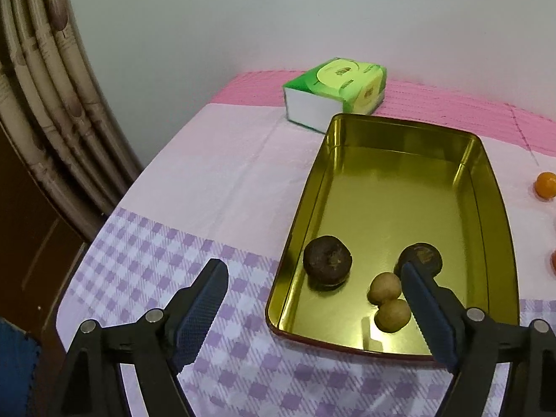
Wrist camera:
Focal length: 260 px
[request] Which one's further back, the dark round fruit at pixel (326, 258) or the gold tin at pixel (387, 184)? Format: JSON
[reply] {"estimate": "gold tin"}
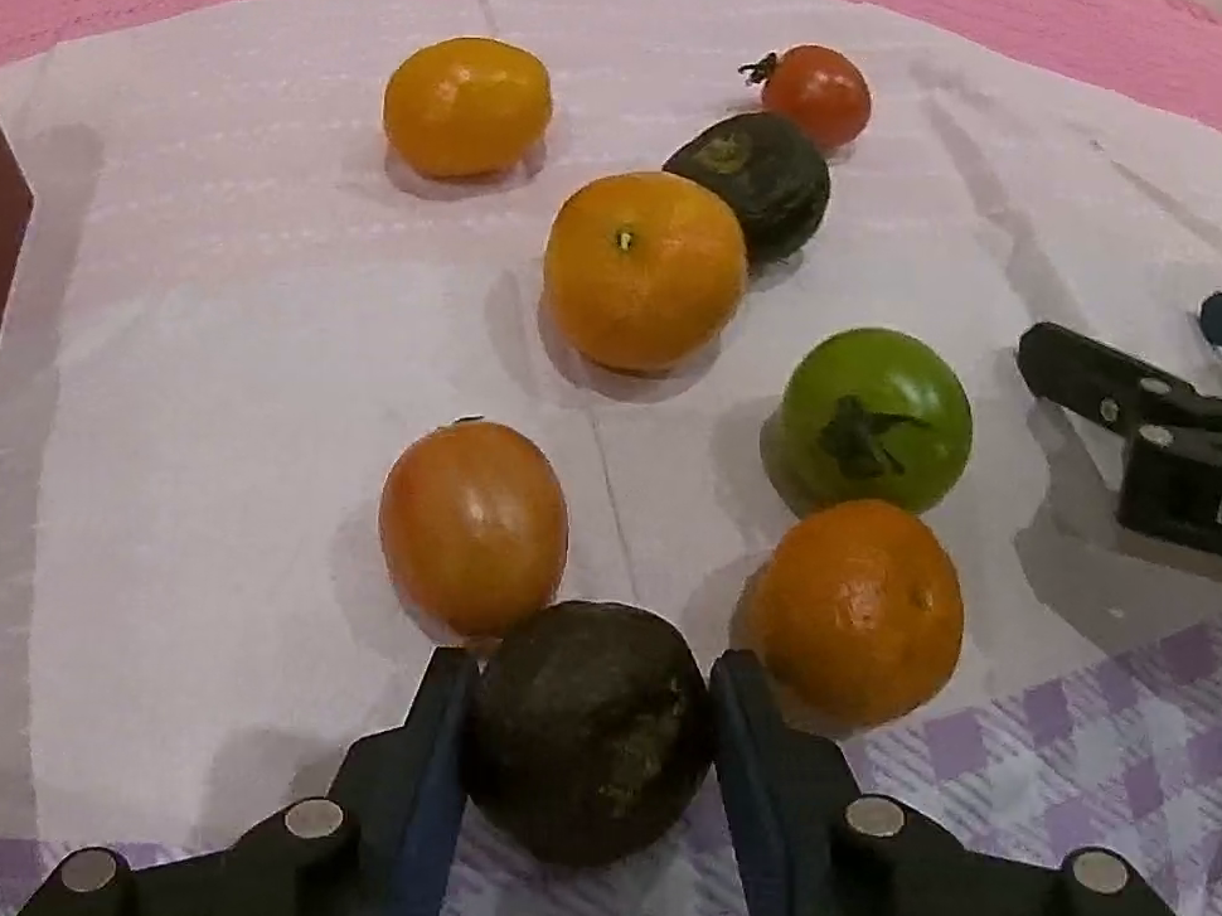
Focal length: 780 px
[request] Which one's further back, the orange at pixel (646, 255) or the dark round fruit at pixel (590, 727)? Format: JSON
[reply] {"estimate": "orange"}
